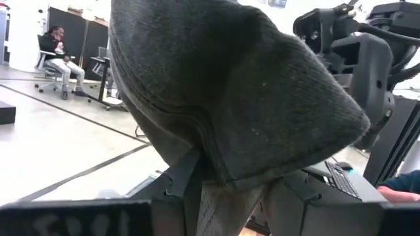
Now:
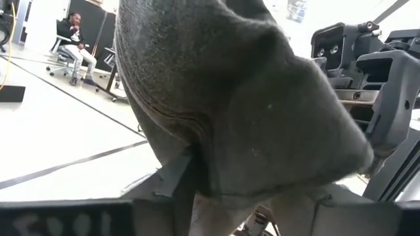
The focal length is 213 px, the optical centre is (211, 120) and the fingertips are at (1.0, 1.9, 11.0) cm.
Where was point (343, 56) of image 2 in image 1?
[322, 41]
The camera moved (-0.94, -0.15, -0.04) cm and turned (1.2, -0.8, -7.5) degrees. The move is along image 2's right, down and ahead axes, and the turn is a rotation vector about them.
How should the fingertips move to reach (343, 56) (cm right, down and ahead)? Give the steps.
Same point in image 1: (322, 41)
Lens distortion: small
With the camera's turn undone = (322, 41) rotated by (-1.2, 0.8, 7.5) degrees = (334, 61)
Parallax in x = 334 - 343 = -9 px, too small to triangulate
Depth ≈ 19.3 cm
Right of the camera ≈ 12.1 cm
Down from the camera ≈ -5.9 cm
Offset = (right, down, depth) - fingertips = (12.1, -5.9, 19.3) - (1.0, 1.9, 11.0) = (11.1, -7.8, 8.3) cm
If I closed now, would that point be between the fingertips? no
